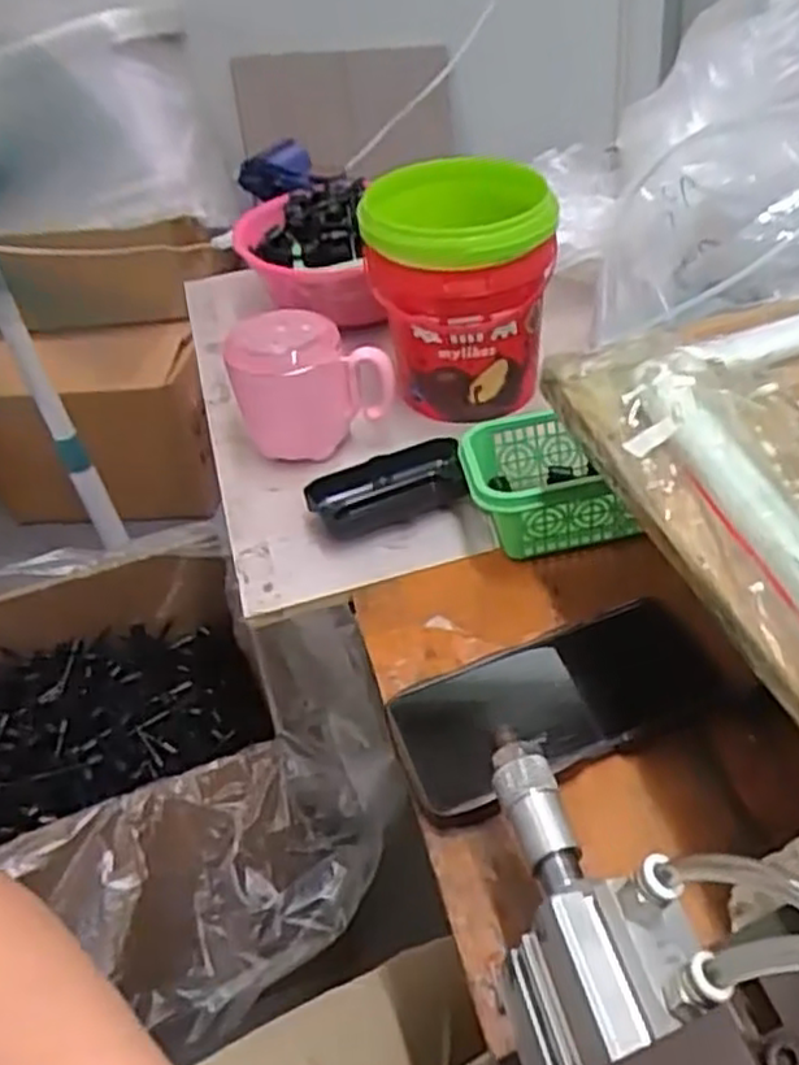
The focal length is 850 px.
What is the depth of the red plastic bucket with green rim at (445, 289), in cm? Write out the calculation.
Opposite edges: (456, 156), (456, 422)
Actual size ≈ 19.8 cm
Apparent size = 422 − 156 = 266 px
Depth = focal length × actual size / apparent size = 850 × 19.8 / 266 = 63.3 cm
